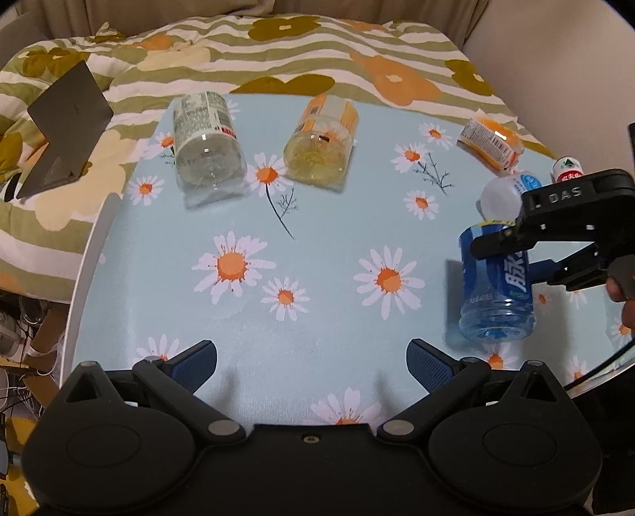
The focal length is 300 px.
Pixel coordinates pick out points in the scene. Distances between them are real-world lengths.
Between pixel (420, 320) and pixel (423, 73), what's the distance? No need to be exact.
922 millimetres
How far off is pixel (423, 73) from whoever took this picture? No need to be exact.
762 millimetres
Of pixel (324, 243) and pixel (451, 368), which sits deeper in the scene?
pixel (324, 243)
Pixel (460, 286) to pixel (324, 243), how far? No need to be exact.
134 millimetres
what is distance of pixel (420, 320) to the camera
No need to be exact.
237 millimetres
